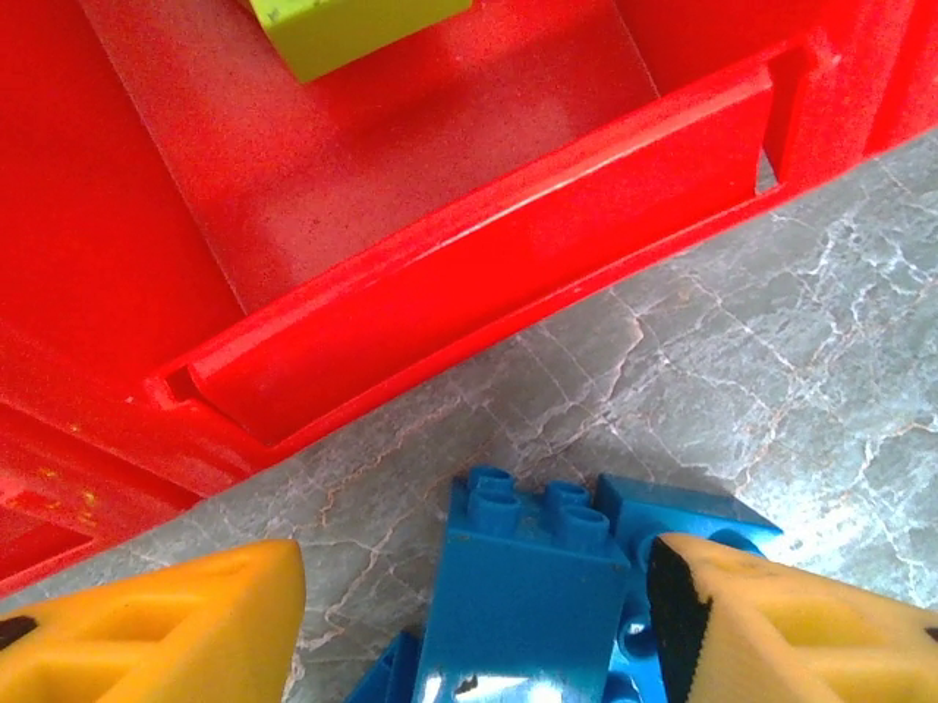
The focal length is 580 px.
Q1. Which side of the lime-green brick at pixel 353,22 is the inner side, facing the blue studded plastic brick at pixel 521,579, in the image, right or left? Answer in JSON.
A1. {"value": "right"}

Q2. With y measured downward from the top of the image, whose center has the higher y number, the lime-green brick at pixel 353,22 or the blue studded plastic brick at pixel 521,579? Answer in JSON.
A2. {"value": "the blue studded plastic brick"}

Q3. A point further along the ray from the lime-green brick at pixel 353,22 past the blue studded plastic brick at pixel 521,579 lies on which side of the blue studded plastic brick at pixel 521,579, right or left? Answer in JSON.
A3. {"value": "right"}

